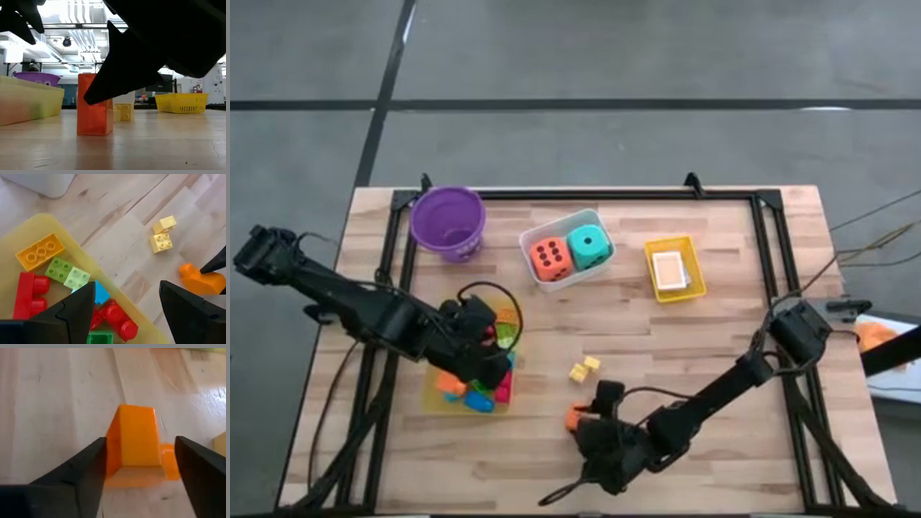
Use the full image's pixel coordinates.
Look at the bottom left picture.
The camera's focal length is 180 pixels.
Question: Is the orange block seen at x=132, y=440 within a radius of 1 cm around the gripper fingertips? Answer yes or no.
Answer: no

